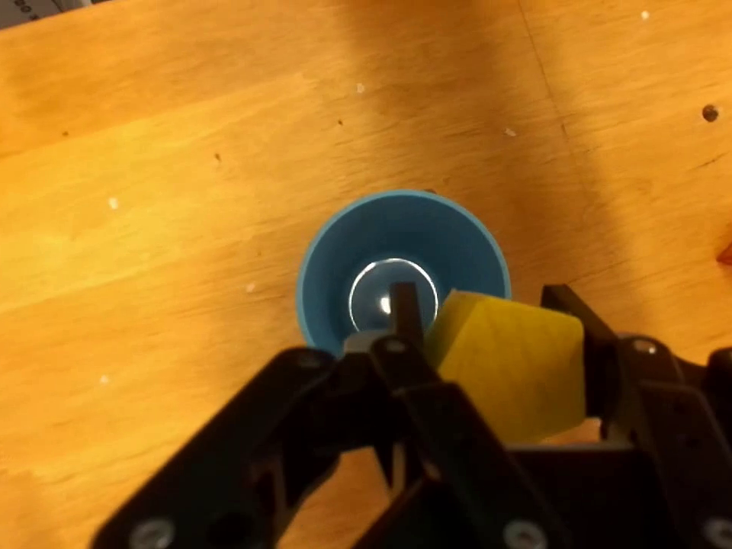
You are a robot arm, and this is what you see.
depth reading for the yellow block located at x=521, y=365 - 134 mm
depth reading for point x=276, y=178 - 318 mm
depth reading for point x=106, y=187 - 319 mm
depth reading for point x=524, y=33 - 326 mm
